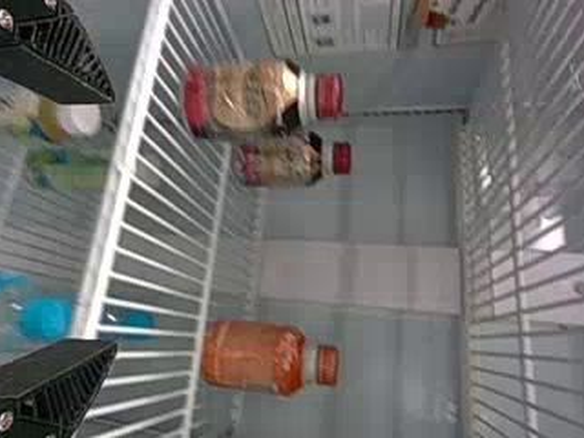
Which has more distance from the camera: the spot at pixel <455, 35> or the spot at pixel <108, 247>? spot at pixel <455, 35>
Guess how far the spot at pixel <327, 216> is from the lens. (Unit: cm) 57.8
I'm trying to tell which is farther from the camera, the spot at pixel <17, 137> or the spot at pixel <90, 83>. spot at pixel <17, 137>
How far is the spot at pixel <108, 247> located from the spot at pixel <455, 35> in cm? 40.3
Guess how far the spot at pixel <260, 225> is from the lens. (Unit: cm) 58.2
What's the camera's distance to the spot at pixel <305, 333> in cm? 53.9
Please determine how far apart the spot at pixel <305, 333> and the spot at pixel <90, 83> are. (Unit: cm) 44.9
